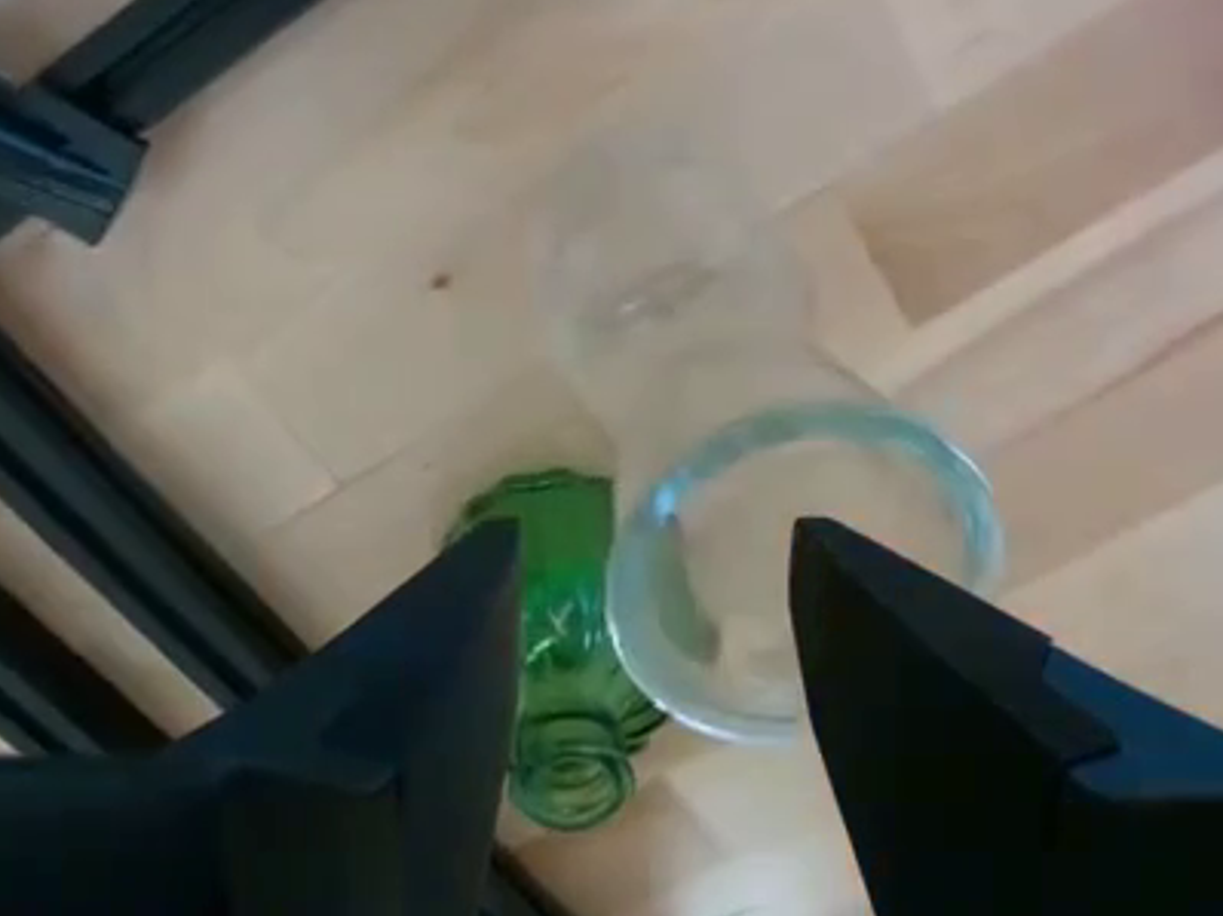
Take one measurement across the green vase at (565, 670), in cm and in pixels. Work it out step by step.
Actual size ≈ 8.7 cm
Endpoints: (521, 477), (600, 823)
Size in the image = √((600 - 521)² + (823 - 477)²) = 355 px
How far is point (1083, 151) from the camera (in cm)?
23.7
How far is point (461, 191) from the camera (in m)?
0.232
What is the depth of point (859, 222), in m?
0.241
